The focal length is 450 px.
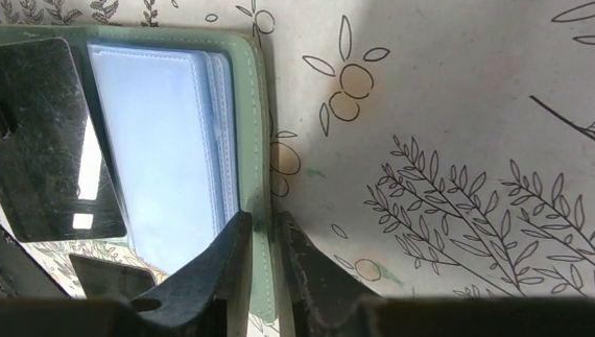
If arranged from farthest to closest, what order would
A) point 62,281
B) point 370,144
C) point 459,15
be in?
point 62,281, point 370,144, point 459,15

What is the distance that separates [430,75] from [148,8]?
9.7 cm

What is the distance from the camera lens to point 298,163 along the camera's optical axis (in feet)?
0.458

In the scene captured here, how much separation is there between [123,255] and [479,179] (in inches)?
7.24

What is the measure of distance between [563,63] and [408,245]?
0.060 m

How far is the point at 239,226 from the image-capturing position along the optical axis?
123 mm

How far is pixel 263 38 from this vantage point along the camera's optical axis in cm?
12.9

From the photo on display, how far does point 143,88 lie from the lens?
0.152 m

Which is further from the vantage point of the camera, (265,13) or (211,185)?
(211,185)

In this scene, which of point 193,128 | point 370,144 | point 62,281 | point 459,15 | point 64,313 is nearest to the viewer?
point 64,313

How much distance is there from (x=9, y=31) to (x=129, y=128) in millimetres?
77

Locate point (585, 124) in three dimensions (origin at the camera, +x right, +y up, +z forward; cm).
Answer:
(5.8, 0.9, 9.5)

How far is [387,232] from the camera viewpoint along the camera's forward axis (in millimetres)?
132

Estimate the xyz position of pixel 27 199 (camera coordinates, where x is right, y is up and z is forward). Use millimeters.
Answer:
(-119, -14, 190)

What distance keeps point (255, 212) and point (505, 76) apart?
0.279 feet

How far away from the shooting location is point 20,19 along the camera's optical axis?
0.646ft

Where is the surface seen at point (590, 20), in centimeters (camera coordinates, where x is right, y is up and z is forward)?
(5.5, 2.8, 8.7)

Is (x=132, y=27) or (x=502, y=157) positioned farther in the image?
(x=132, y=27)

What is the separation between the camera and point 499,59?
98 millimetres

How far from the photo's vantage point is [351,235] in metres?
0.140

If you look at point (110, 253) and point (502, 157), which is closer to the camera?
point (502, 157)

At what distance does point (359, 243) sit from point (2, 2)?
0.195 meters

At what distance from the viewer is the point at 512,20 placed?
0.094 m
